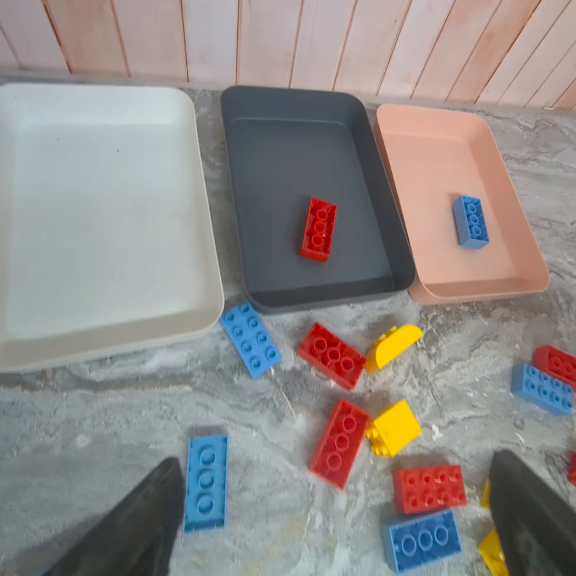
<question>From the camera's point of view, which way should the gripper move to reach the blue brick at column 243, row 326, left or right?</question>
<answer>left</answer>
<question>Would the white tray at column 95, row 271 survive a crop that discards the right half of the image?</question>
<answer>yes</answer>
